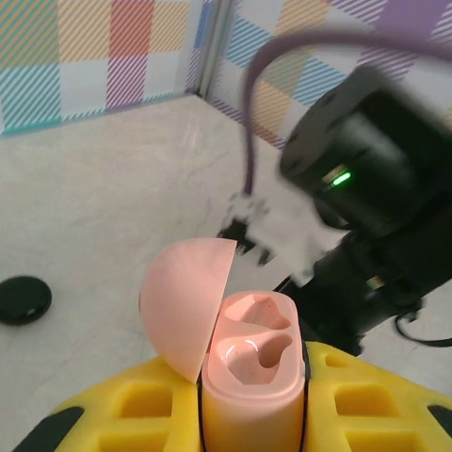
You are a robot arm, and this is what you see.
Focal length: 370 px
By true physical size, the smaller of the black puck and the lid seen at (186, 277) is the lid.
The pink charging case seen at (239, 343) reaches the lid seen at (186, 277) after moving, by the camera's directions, 10 millimetres left, 15 millimetres up and 7 millimetres back.
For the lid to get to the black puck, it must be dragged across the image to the left.
